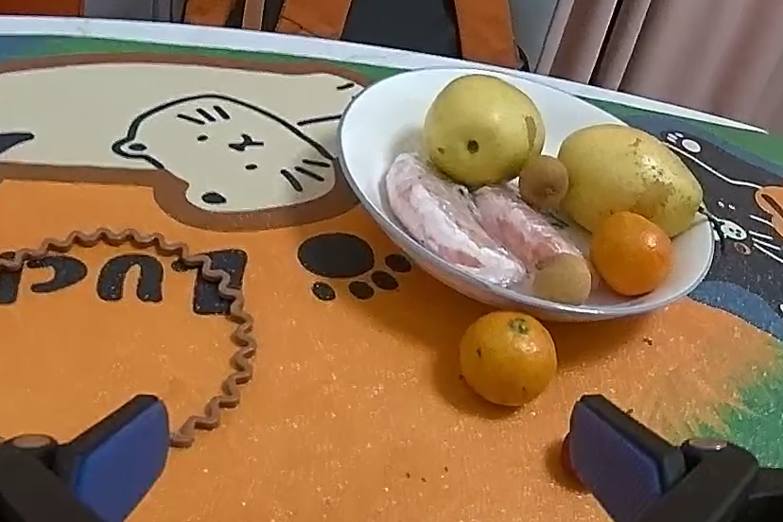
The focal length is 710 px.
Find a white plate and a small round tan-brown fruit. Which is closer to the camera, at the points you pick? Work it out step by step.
White plate: at (381, 125), depth ≈ 38.2 cm
Small round tan-brown fruit: at (565, 278), depth ≈ 30.6 cm
Compare the depths: 30.6 < 38.2
Closer: small round tan-brown fruit
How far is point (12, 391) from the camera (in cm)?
24.6
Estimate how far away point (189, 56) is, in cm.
46.6
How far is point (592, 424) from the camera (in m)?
0.134
